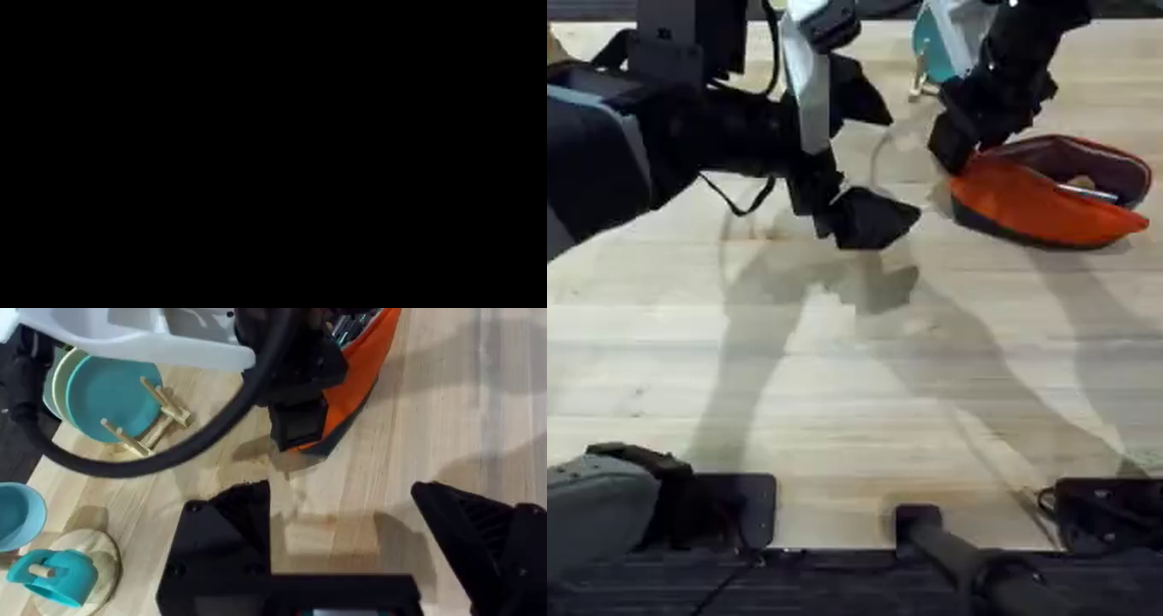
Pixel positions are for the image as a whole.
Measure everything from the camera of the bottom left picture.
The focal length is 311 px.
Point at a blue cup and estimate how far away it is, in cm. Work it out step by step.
Pixel: (15, 517)
Endpoints: (23, 485), (23, 545)
Apparent span = 545 - 485 = 60 px
True span: about 5.1 cm
Distance = focal length * true span / apparent span = 311 * 5.1 / 60 = 26.4 cm
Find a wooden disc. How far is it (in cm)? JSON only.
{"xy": [106, 562], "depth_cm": 34.7}
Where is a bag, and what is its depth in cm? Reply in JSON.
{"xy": [363, 368], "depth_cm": 33.7}
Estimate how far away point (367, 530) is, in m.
0.331
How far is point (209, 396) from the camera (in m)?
0.429
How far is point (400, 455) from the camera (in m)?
0.358
